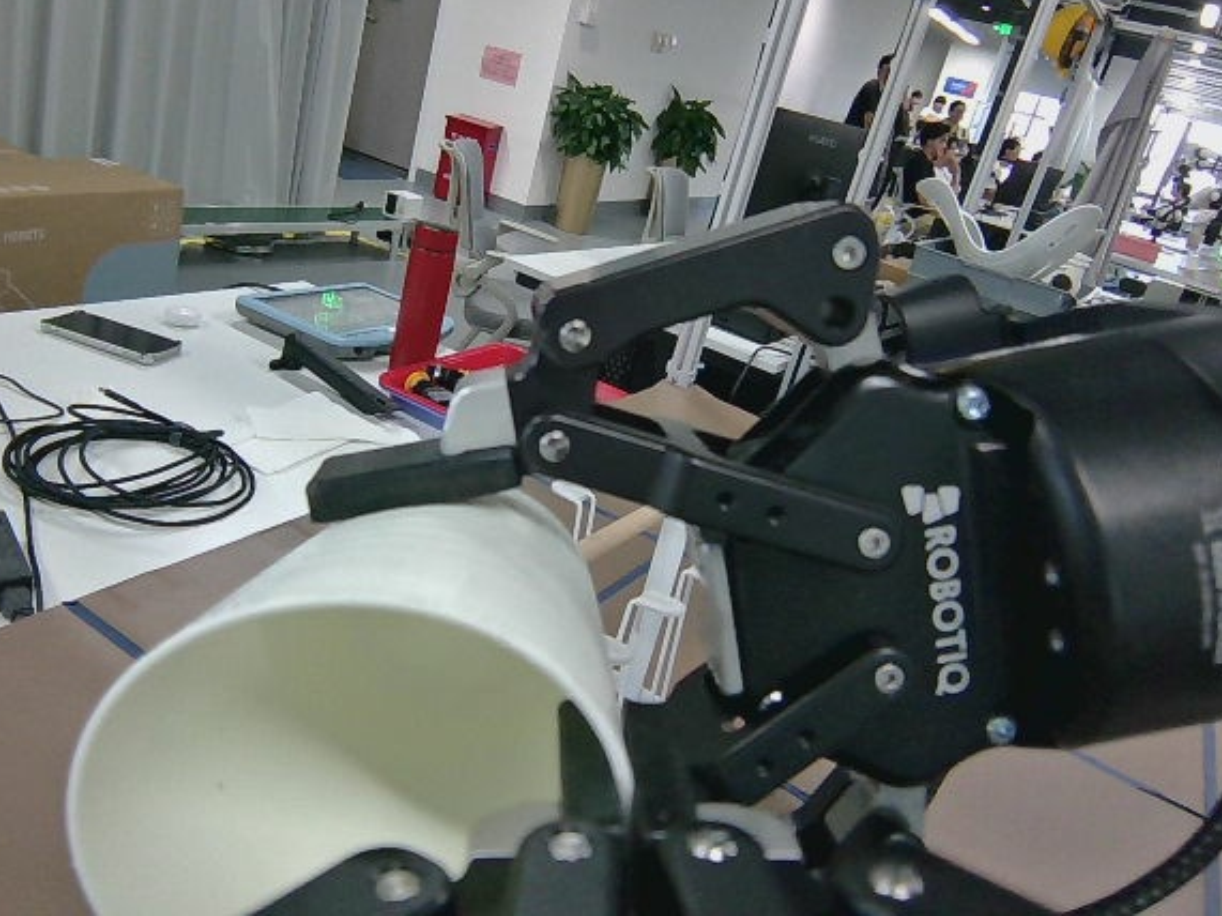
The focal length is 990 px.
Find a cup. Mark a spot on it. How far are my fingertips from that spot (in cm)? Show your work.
Where the fingertips would meet: at (630, 762), depth ≈ 16.0 cm
Cup: at (364, 700), depth ≈ 19.9 cm
Forward = object depth − fingertip depth = 19.9 − 16.0 = 3.9 cm
Right of the fingertips ≈ -5.0 cm
Down from the fingertips ≈ 0.1 cm
Straight-line distance = √(forward² + right² + down²) = √(3.9² + (-5.0)² + 0.1²) = 6.3 cm
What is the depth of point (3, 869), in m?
0.481
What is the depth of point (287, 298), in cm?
152.0
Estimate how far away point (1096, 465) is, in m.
0.159
